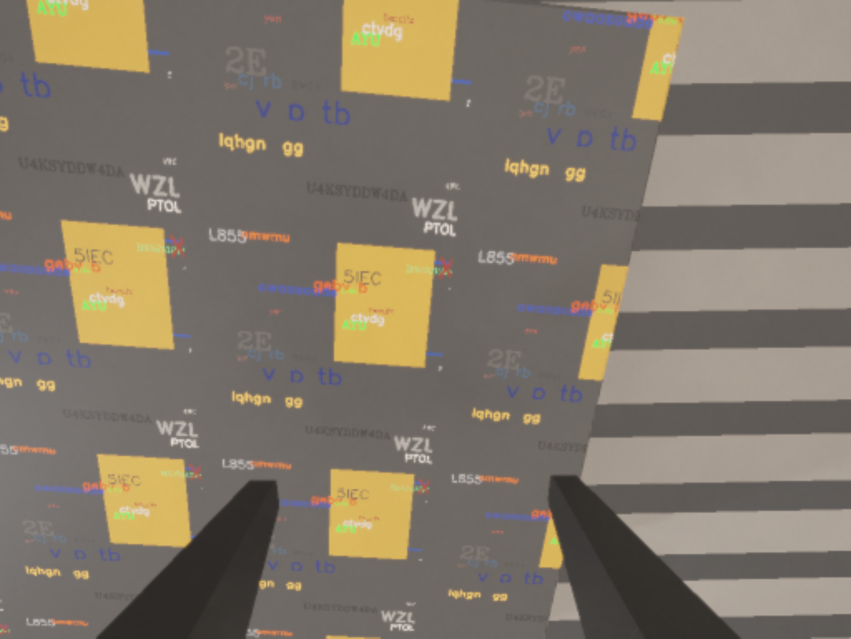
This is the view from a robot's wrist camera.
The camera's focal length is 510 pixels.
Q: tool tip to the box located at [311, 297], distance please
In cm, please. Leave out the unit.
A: 5.5
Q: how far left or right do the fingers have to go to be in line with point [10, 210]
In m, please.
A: left: 0.097
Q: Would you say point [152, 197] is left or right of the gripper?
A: left
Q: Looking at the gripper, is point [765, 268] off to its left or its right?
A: right
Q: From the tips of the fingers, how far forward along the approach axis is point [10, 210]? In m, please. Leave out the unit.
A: 0.026
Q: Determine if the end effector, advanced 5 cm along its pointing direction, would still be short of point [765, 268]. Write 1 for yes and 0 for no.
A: 1
